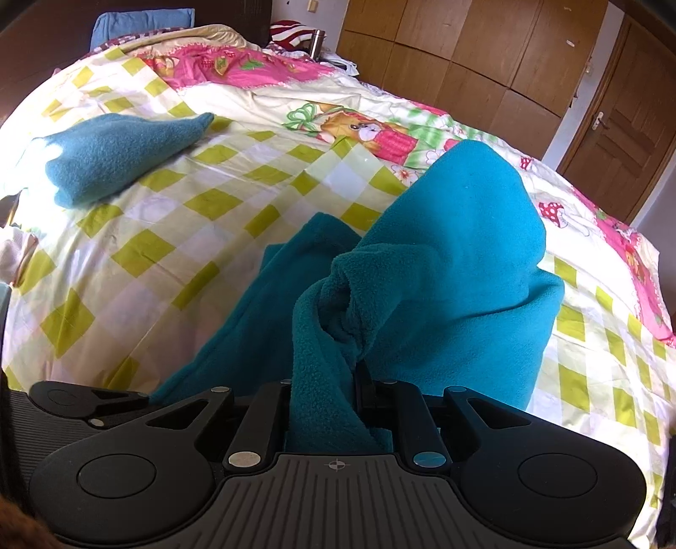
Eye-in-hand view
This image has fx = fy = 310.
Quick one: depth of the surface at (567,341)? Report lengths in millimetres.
338 millimetres
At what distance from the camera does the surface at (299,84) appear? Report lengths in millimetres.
848 millimetres
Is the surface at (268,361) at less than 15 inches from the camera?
Yep
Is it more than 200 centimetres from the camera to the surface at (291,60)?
Nope
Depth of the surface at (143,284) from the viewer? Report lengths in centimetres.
25.5 centimetres
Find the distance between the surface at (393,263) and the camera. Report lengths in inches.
5.4 inches
